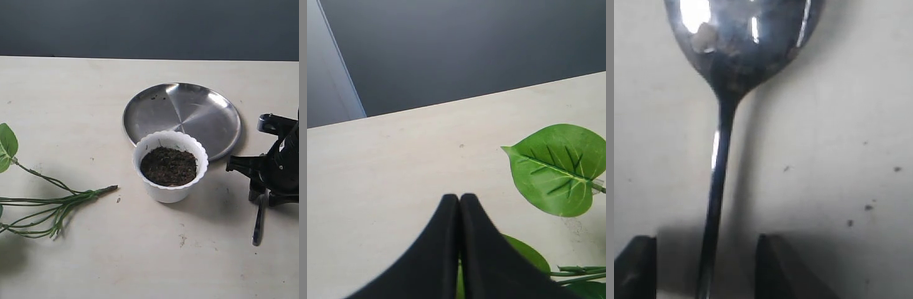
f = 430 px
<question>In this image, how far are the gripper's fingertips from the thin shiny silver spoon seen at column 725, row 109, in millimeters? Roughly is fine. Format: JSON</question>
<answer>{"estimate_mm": 45}</answer>
